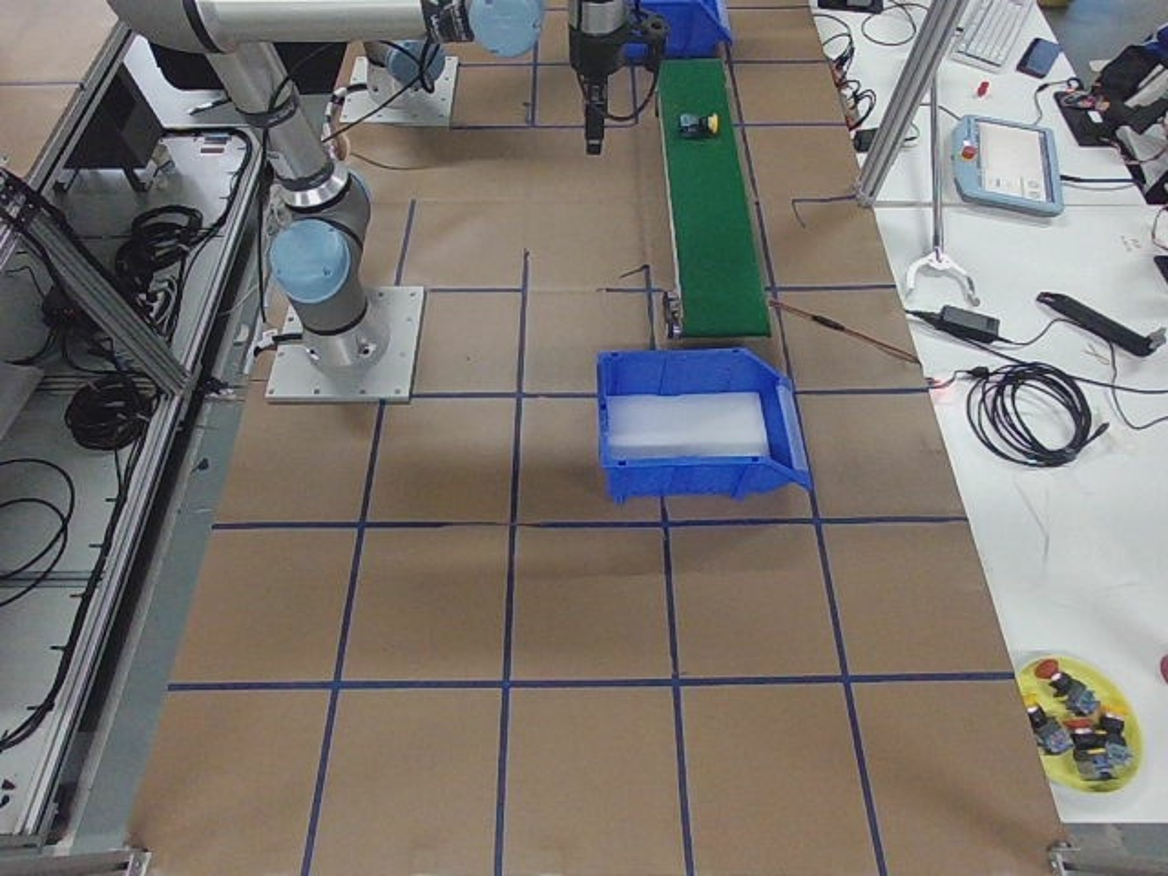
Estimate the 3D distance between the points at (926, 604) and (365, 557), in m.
0.843
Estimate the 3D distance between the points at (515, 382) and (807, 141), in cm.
89.3
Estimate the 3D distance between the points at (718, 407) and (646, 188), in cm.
58.0
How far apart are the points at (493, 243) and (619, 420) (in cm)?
49.6
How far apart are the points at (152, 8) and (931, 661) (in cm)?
123.3
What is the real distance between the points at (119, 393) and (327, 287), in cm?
132.3
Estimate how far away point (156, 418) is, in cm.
192.7
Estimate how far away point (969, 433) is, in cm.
122.1
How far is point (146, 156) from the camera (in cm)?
231.1
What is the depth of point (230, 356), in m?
2.191
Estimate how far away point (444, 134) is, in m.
1.527
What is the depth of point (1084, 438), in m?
1.200
